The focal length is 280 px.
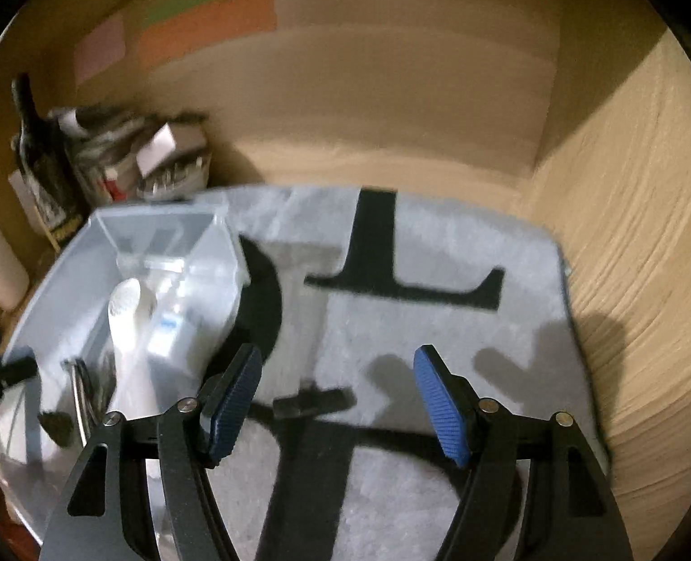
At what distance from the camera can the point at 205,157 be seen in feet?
0.968

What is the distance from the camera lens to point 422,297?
0.698 ft

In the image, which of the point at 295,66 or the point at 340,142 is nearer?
the point at 295,66

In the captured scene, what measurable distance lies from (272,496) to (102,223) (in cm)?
26.7

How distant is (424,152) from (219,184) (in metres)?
0.284

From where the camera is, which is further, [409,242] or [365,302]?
[409,242]

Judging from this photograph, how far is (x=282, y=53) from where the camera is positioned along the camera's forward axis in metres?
0.225

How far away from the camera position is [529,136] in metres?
0.241

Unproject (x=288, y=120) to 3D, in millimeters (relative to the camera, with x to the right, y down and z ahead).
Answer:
(-67, -191, 289)

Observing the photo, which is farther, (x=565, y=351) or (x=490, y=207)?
(x=490, y=207)

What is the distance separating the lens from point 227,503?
0.364ft

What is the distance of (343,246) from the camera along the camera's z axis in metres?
0.248

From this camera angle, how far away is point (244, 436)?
0.141 metres

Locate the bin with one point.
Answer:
(63,271)

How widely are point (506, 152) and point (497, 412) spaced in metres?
0.313

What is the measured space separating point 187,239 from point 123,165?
7.81 inches

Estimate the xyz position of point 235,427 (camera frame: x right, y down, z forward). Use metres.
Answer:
(-0.035, 0.048, 0.076)

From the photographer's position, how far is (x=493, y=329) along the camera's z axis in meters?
0.190
